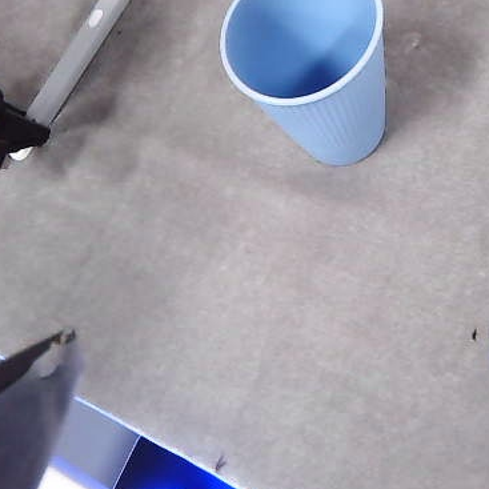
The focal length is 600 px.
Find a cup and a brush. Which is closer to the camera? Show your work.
Cup: pixel (309, 60), depth: about 37.1 cm
Brush: pixel (89, 39), depth: about 46.0 cm
Comparison: 37.1 < 46.0
Closer: cup
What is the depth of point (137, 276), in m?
0.40
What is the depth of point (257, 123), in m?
0.41
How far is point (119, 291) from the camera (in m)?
0.40
